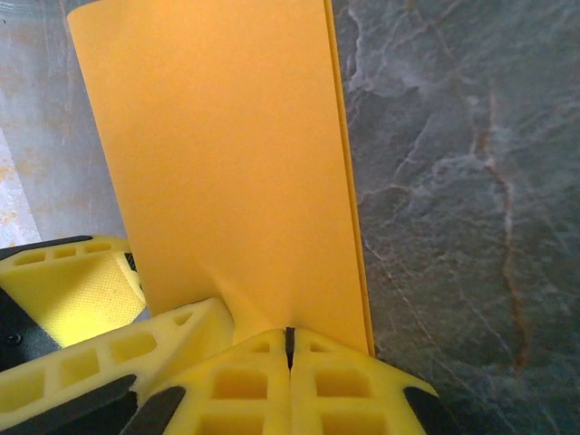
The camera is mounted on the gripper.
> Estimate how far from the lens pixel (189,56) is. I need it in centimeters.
8.5
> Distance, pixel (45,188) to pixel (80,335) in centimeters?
26.6
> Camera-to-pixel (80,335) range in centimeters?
14.5
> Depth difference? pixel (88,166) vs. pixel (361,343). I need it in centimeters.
12.9
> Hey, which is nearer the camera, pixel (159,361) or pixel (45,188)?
pixel (159,361)
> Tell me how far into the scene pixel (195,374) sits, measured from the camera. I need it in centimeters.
6.8
